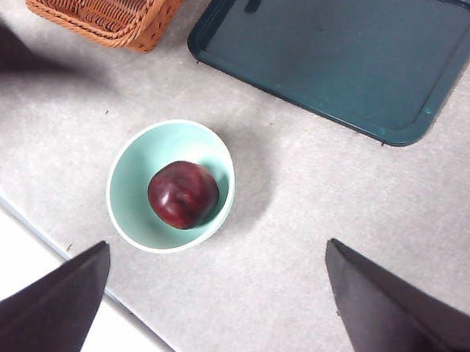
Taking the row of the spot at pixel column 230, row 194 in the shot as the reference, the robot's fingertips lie below it.
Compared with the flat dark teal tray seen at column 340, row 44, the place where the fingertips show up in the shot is lower.
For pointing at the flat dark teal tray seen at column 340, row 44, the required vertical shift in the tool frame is up.
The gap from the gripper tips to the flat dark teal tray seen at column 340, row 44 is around 0.309m.
